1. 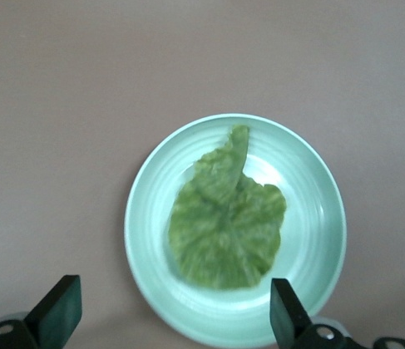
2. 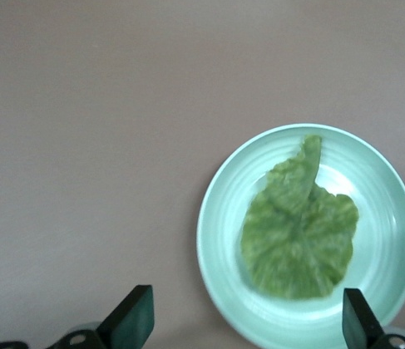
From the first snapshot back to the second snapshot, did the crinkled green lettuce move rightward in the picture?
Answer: yes
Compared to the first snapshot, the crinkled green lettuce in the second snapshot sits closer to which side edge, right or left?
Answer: right
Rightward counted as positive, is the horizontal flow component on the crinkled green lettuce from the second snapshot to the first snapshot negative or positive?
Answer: negative
